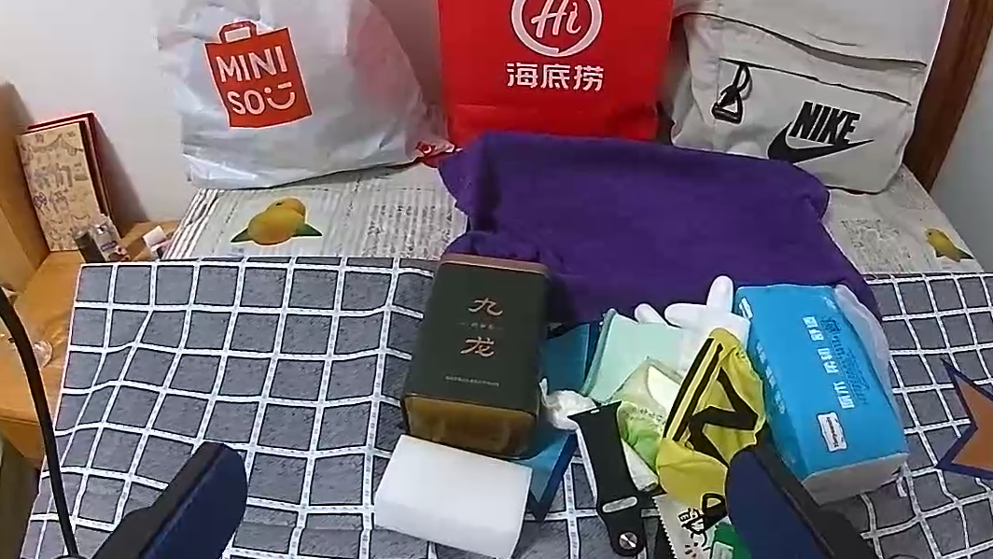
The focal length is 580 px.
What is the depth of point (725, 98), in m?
0.54
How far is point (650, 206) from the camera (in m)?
0.54
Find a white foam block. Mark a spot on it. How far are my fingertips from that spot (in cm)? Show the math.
Where the fingertips would meet: pixel (487, 434), depth ≈ 13.1 cm
White foam block: pixel (438, 493), depth ≈ 30.0 cm
Forward = object depth - fingertip depth = 30.0 - 13.1 = 16.9 cm
Right of the fingertips ≈ -2.7 cm
Down from the fingertips ≈ 8.0 cm
Straight-line distance = √(forward² + right² + down²) = √(16.9² + (-2.7)² + 8.0²) = 18.9 cm
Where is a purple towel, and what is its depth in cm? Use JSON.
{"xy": [629, 223], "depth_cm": 51.8}
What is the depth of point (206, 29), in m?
0.41
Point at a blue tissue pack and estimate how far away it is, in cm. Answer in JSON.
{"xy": [832, 417], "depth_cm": 30.7}
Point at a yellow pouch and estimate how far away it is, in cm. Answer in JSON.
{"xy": [718, 412], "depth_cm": 32.7}
